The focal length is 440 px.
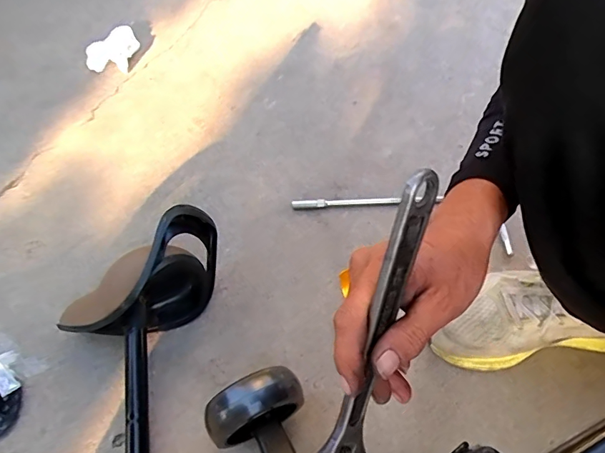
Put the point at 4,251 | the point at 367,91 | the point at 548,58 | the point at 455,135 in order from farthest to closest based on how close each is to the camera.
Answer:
the point at 367,91, the point at 455,135, the point at 4,251, the point at 548,58

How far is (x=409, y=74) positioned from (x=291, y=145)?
0.868 feet

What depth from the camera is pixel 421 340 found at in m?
0.26

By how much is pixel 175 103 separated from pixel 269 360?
48.9cm

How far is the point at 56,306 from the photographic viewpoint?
58.2cm

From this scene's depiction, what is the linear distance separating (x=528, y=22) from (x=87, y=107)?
0.75 m

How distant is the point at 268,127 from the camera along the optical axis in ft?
2.47

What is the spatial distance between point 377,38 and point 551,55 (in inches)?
28.74

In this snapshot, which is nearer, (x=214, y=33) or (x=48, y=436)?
(x=48, y=436)

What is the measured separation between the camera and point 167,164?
0.70 meters

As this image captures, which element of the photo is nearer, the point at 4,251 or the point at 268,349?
the point at 268,349

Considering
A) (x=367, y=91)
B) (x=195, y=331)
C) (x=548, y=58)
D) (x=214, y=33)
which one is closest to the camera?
(x=548, y=58)

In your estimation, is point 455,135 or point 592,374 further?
point 455,135

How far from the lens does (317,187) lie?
2.211ft

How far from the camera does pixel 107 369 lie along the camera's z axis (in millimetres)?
535

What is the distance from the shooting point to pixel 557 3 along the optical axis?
19.5 centimetres

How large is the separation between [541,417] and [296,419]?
0.895ft

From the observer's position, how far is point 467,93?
752 millimetres

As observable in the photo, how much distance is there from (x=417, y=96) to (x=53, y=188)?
618mm

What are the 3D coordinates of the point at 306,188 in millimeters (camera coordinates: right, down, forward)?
(6, -59, 675)

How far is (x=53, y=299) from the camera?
0.59 metres

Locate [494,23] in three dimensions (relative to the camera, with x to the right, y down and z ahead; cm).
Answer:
(36.8, -38.8, 84.0)

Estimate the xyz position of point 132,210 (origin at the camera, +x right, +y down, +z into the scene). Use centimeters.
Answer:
(-25.3, -2.4, 65.3)
